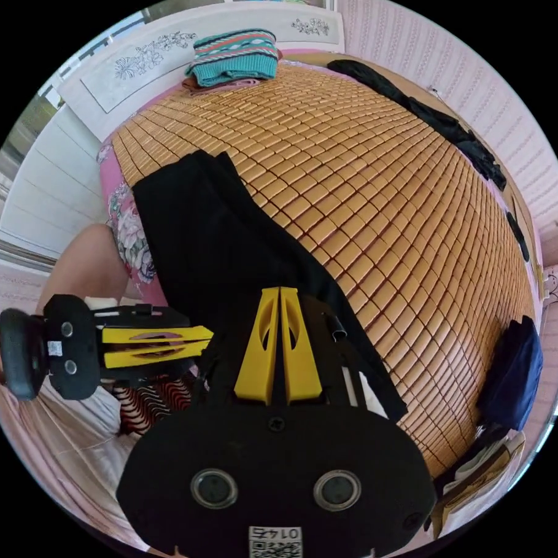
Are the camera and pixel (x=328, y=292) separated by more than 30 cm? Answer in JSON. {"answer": false}
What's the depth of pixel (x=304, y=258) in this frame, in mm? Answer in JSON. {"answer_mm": 196}
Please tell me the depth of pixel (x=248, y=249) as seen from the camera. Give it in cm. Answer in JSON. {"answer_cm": 20.6}
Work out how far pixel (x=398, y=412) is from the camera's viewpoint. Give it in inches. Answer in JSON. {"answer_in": 5.9}
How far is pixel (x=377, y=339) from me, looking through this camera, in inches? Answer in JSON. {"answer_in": 7.1}
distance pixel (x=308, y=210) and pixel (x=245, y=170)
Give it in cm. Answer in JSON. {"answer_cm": 12.6}
